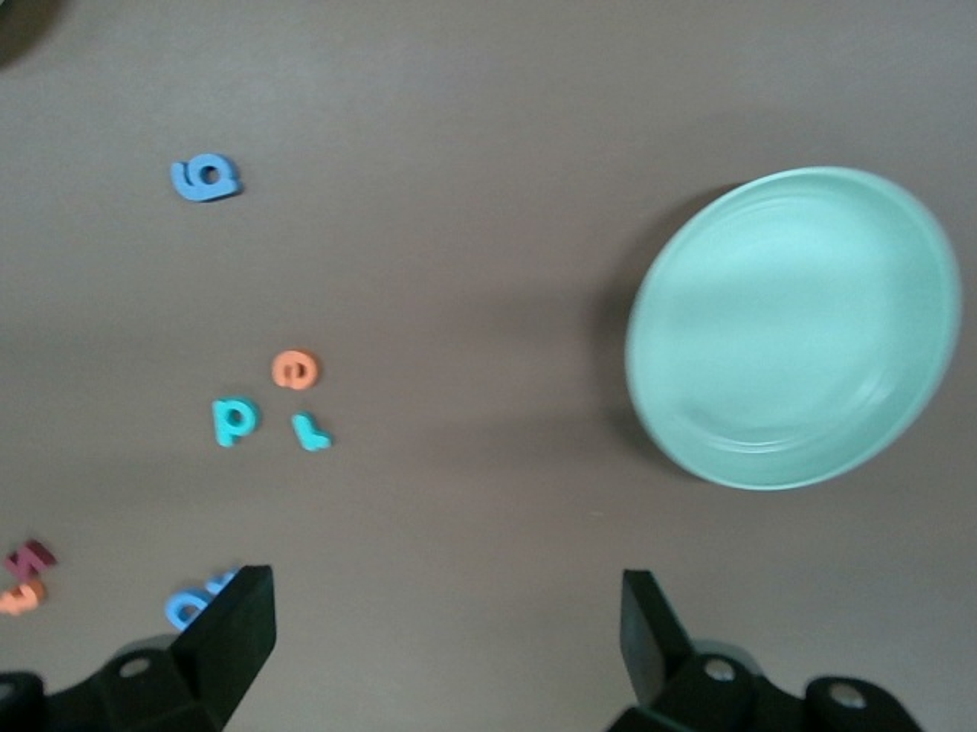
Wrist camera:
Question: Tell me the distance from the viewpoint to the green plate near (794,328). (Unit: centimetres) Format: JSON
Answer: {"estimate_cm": 36.9}

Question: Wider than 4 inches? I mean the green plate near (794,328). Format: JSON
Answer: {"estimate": true}

